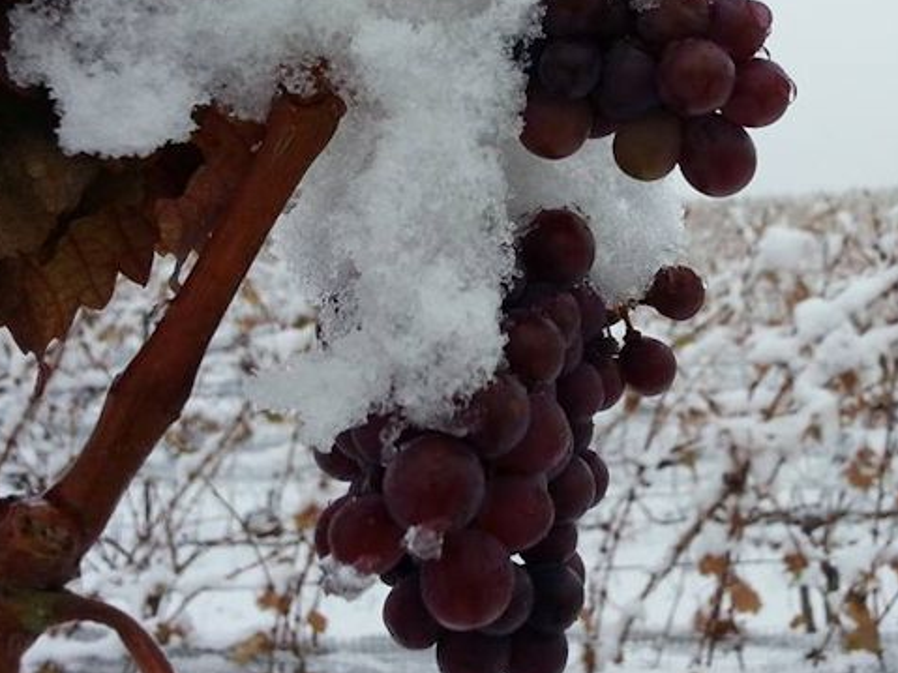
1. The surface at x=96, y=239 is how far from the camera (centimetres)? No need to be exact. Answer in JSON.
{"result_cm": 27}
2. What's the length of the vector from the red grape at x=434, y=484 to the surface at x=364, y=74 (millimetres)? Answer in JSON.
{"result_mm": 64}
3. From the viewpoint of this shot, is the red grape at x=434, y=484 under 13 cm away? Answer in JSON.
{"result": false}
